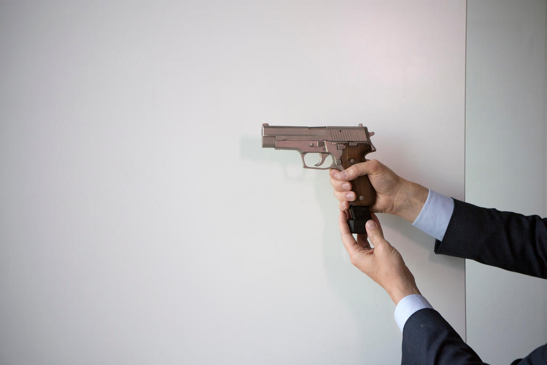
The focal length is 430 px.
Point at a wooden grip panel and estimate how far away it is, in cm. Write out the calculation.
Pixel: (360, 181)
Endpoints: (352, 145), (366, 206)
Apparent span = √((366 - 352)² + (206 - 145)²) = 63 px
Real span ≈ 10.6 cm
Depth = focal length · real span / apparent span = 430 · 10.6 / 63 = 72.3 cm
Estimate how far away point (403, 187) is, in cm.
74.6
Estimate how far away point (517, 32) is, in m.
0.898
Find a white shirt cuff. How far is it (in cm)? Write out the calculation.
Pixel: (435, 215)
Endpoints: (428, 234), (442, 194)
Apparent span = √((442 - 428)² + (234 - 194)²) = 42 px
Real span ≈ 7.4 cm
Depth = focal length · real span / apparent span = 430 · 7.4 / 42 = 75.8 cm
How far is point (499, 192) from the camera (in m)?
0.885
